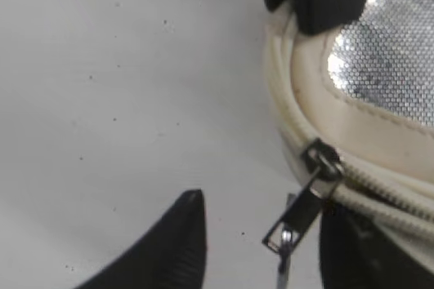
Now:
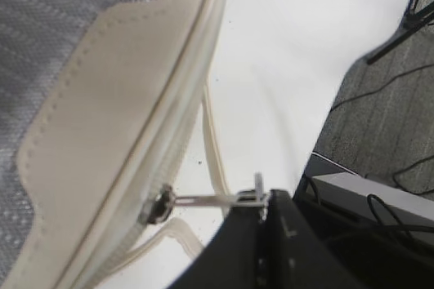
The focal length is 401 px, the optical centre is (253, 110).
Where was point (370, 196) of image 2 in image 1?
out of view
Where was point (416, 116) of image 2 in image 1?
out of view
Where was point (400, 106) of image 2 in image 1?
out of view
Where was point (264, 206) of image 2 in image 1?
on the gripper
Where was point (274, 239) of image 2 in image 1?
on the gripper
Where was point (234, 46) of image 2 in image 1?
out of view
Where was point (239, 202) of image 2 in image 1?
on the gripper
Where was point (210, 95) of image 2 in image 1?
out of view
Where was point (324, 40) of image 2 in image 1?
out of view
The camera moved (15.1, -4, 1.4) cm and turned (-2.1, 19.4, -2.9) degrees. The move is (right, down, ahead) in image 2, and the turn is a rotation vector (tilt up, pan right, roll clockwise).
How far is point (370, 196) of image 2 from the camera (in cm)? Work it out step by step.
Match in image 1: out of view, so can't triangulate
Depth by eye ~ 62.1 cm
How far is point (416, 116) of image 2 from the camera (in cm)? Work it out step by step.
Match in image 1: out of view, so can't triangulate
Depth by eye ~ 118.9 cm
